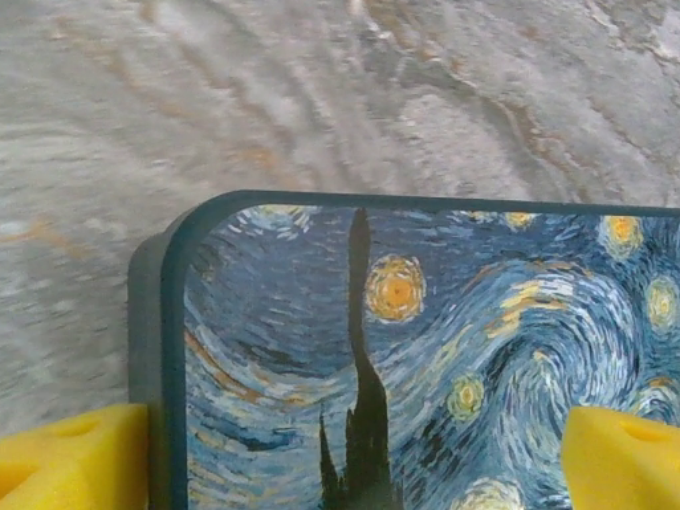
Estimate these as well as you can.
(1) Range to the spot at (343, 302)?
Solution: The depth is 8.9 centimetres.
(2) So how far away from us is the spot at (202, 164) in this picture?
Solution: It's 15.4 centimetres away.
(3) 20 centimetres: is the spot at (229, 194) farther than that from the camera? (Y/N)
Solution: N
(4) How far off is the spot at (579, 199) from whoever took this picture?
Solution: 23.4 centimetres.
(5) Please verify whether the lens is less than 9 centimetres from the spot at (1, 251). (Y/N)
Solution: N
